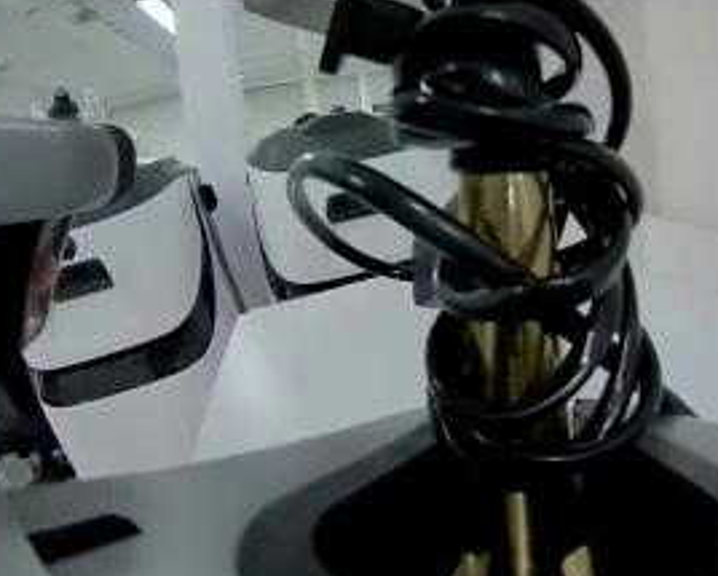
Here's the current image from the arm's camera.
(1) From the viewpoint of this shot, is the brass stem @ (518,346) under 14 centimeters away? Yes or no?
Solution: yes
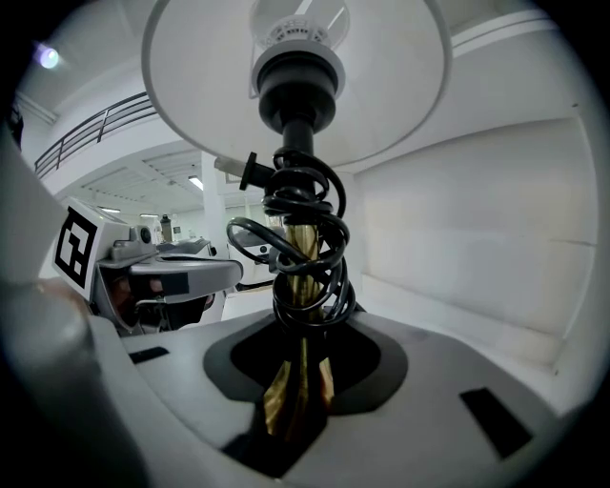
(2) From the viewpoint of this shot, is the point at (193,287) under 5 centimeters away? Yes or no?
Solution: no
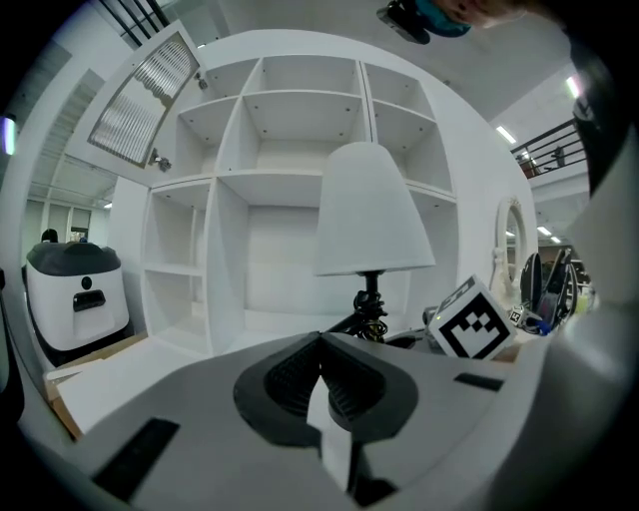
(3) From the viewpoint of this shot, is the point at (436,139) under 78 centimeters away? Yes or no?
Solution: yes
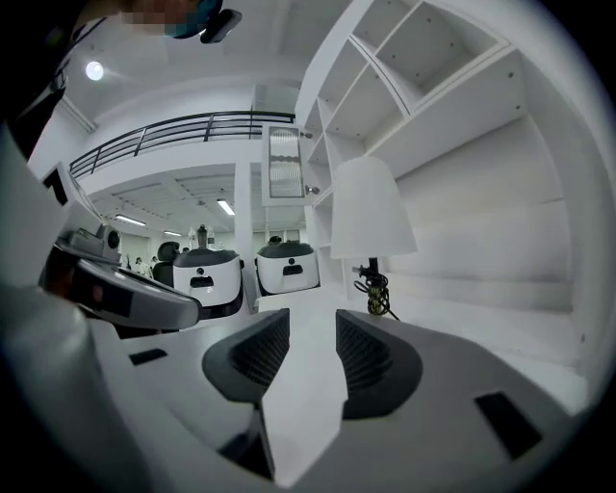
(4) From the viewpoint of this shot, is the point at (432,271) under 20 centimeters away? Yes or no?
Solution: no
